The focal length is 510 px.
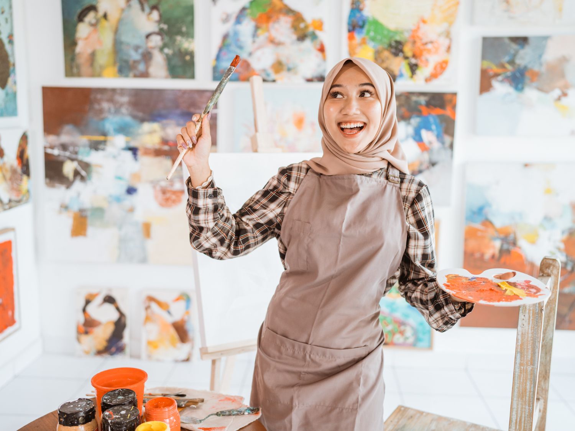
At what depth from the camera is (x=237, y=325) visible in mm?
2000

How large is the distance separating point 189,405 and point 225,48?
2051 mm

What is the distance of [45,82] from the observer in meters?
2.94

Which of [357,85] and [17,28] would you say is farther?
[17,28]

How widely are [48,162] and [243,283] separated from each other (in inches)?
66.1

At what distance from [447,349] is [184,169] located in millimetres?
2101

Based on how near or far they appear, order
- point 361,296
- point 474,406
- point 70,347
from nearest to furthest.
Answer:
point 361,296, point 474,406, point 70,347

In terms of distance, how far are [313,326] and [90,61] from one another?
2.27m

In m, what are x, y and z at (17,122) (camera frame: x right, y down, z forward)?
(-1.52, -0.52, 2.85)

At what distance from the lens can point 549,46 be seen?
2.71 meters

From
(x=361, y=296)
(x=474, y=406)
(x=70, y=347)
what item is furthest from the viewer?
(x=70, y=347)

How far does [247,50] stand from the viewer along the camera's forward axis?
2.80m

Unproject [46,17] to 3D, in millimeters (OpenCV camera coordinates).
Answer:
(-1379, -1138, 2898)

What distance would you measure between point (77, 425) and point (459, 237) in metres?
2.41

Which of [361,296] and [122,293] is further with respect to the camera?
[122,293]

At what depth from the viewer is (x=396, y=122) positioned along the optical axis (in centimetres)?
147

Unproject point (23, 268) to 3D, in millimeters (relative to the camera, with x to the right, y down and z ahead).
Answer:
(-1561, 315, 2986)

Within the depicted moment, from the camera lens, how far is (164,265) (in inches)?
121

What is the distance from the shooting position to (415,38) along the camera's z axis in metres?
2.74

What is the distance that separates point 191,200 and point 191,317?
192cm

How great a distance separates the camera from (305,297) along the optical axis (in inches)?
53.3

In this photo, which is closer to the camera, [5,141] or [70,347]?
[5,141]

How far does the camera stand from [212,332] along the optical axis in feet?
6.39
